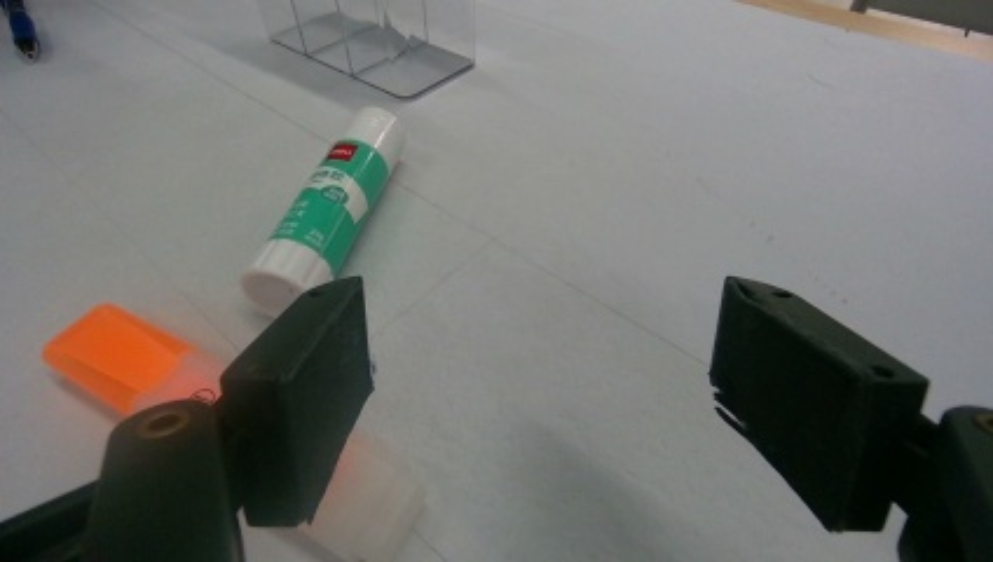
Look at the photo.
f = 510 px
**How wide should I open the fingers to get around the glue stick located at x=298, y=263? Tell me briefly.**
0.023 m or so.

**Range to the glue stick located at x=298, y=263? Tell me briefly.**
Looks like 0.156 m.

